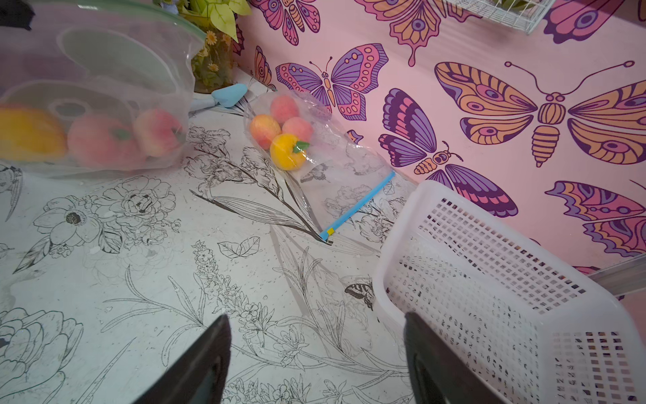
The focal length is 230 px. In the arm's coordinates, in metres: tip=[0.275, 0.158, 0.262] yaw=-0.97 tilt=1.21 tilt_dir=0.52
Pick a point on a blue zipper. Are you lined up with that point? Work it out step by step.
Blue zipper: at (364, 201)
Spot straight below the gripper: (275, 387)
Gap right in the image ~ 0.147 m
Gap up in the image ~ 0.292 m
Image right, in the arm's axes = (cos(yaw), sin(yaw)) = (cos(-0.97), sin(-0.97)) = (0.565, -0.825)
Image up, in the arm's axes = (-sin(yaw), cos(yaw)) = (0.825, 0.565)
Move = gap right * image right + gap up * image up = 0.147 * (0.565, -0.825) + 0.292 * (0.825, 0.565) = (0.324, 0.044) m
Goal = tip + move = (0.275, 0.158) + (0.324, 0.044) = (0.599, 0.202) m
Length of the move = sqrt(0.324**2 + 0.044**2) = 0.327 m
Lined up (within 0.02 m)? 0.327 >= 0.02, so no
